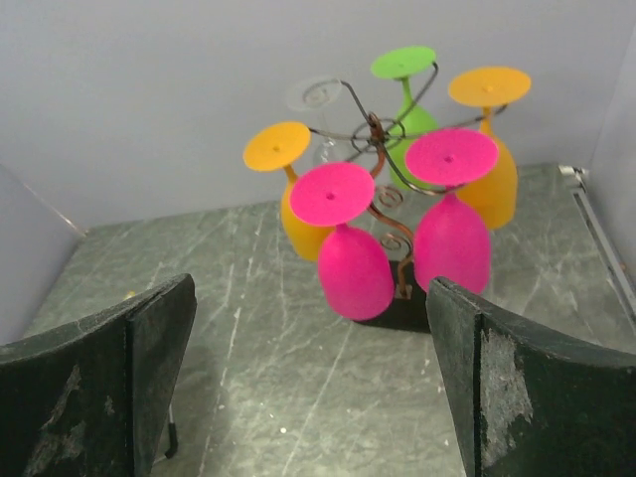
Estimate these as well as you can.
<question>Ranking the spot at (x=327, y=70) and the spot at (x=75, y=247) by distance from the camera, which comes out farther?</question>
<answer>the spot at (x=75, y=247)</answer>
<question>Distance from camera to the spot at (x=203, y=85) minus distance to the spot at (x=437, y=250): what is it?</question>
<answer>approximately 11.2 inches</answer>
<question>Would you say the spot at (x=96, y=414) lies more than 7 inches from where the camera is? Answer yes or no.</question>
<answer>no</answer>
<question>Guess how far the spot at (x=24, y=34) is from the lens.</question>
<answer>approximately 24.6 inches</answer>
<question>Estimate how far from the lens the spot at (x=451, y=154) is.</question>
<answer>approximately 13.0 inches</answer>
